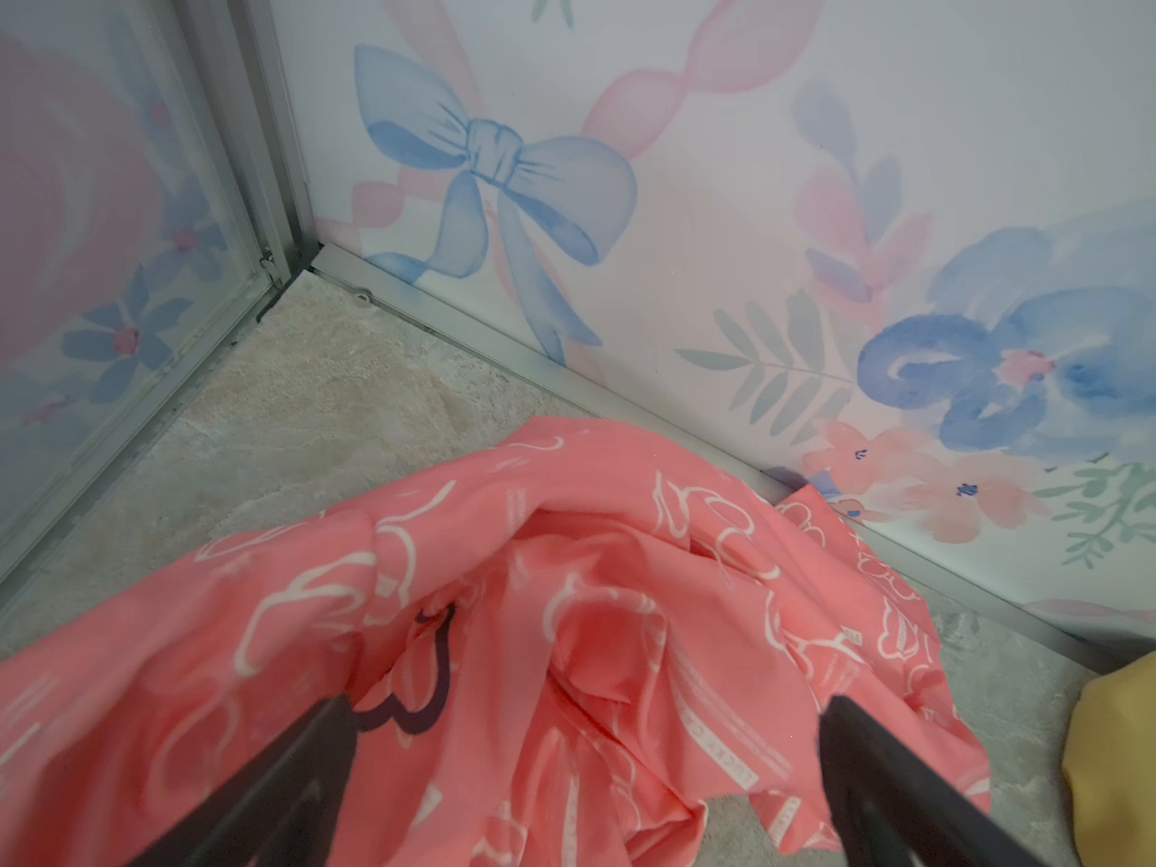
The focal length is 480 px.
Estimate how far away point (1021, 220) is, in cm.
18.5
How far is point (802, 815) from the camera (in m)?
0.197
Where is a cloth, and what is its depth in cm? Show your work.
Position in the image: (550, 714)
Endpoints: (37, 643), (938, 641)
Size in the image = √((938 - 37)² + (643 - 641)²) = 901 px
Real size ≈ 33.9 cm
Distance from the camera = focal length · real size / size in the image = 480 · 33.9 / 901 = 18.1 cm
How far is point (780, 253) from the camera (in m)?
0.226
